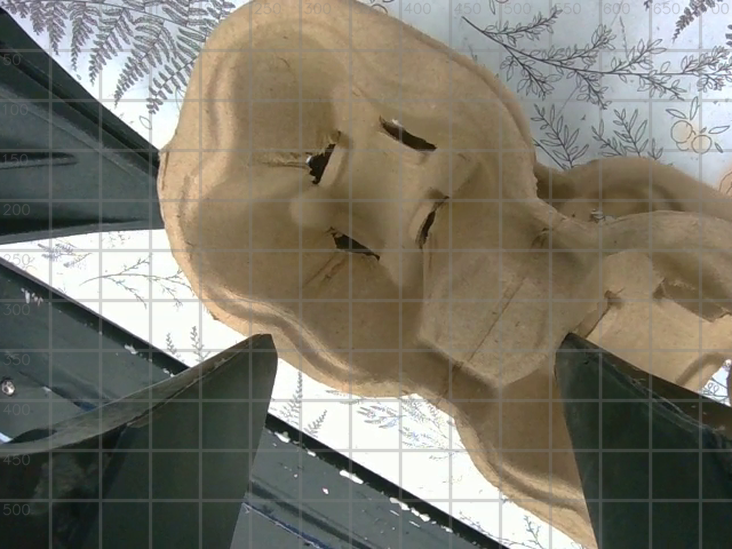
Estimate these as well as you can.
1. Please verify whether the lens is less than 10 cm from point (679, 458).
yes
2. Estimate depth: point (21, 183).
16.0 cm
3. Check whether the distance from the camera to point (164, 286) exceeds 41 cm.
no
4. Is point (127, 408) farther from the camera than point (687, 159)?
no
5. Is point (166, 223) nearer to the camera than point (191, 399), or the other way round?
point (191, 399)
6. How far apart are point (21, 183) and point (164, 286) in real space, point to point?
15.9 cm
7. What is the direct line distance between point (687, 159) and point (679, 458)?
18.6 cm
